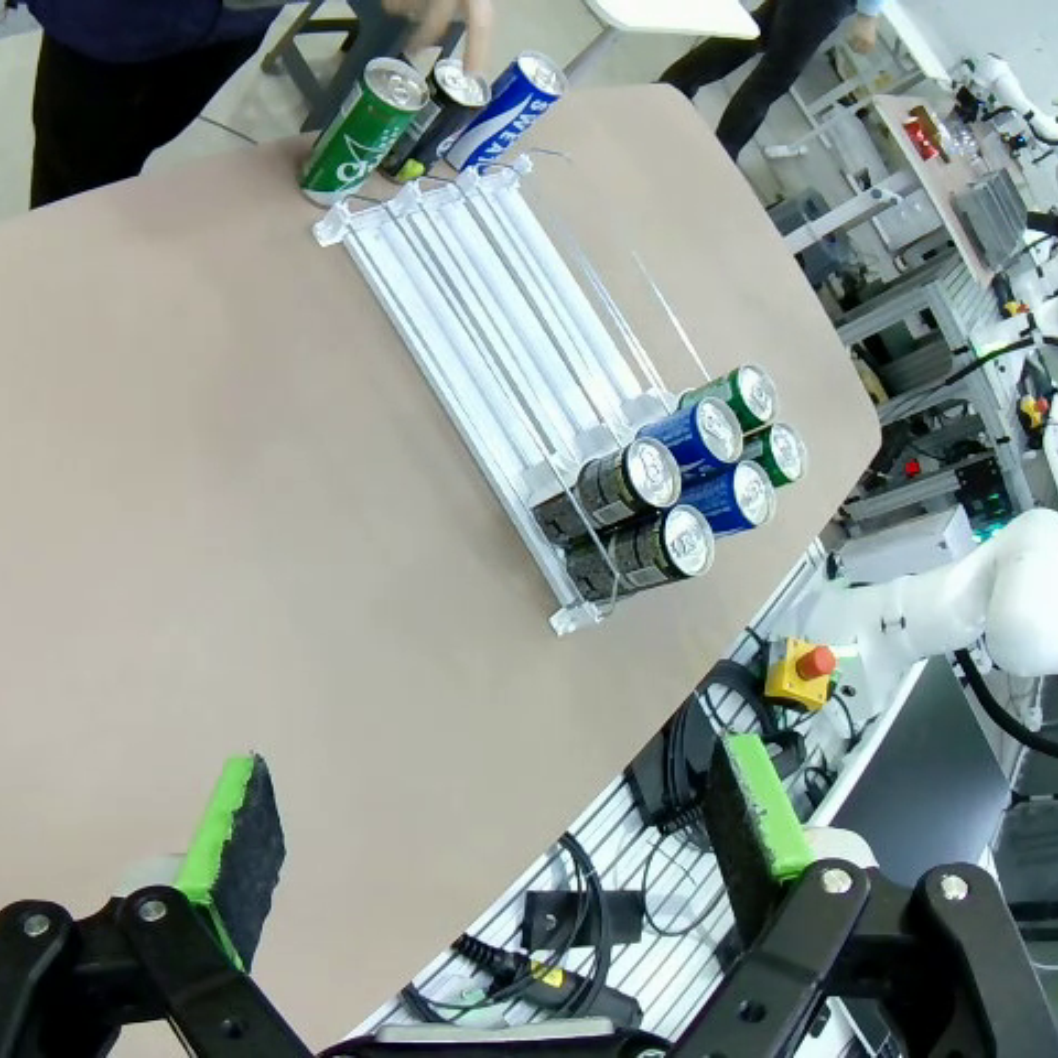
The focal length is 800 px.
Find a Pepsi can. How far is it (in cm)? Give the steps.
Pixel: (702, 430)
Edges: (679, 409), (711, 472)
Span in pixels = √((711 − 679)² + (472 − 409)²) = 71 px
Real span ≈ 5.3 cm
Distance from the camera = focal length × real span / span in pixels = 800 × 5.3 / 71 = 59.7 cm
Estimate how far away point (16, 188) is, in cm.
135.8
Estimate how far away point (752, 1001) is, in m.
0.072
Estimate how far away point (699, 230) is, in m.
0.890
